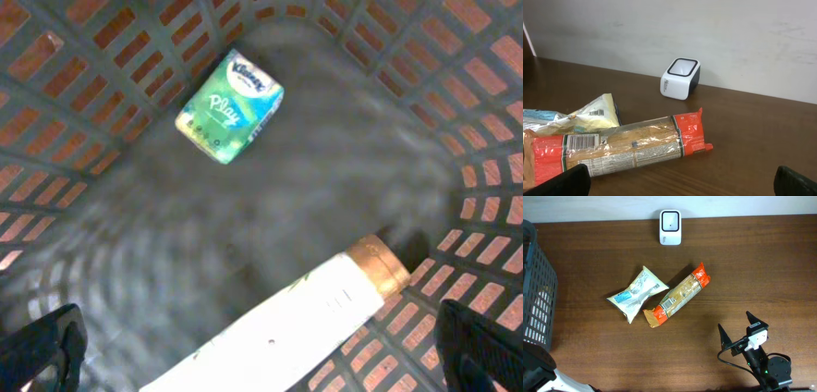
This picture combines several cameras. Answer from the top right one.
(1) How far should the end effector advance along its axis to be level with the printed barcode seen at (580, 141) in m? Answer in a sentence.
Solution: Along the gripper's pointing direction, the printed barcode seen at (580, 141) lies ahead of the fingertips by 0.164 m.
(2) am i left of the printed barcode seen at (580, 141)
Answer yes or no.
Solution: no
